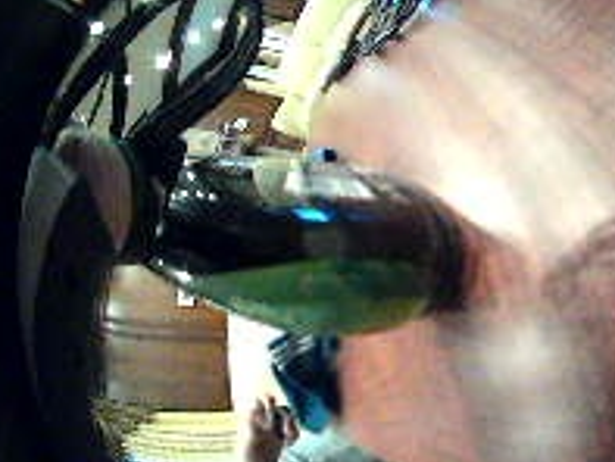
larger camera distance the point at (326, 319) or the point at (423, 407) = point at (423, 407)
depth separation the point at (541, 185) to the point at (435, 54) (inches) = 3
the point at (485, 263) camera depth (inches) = 3
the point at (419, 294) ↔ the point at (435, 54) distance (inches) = 7
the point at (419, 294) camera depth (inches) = 3
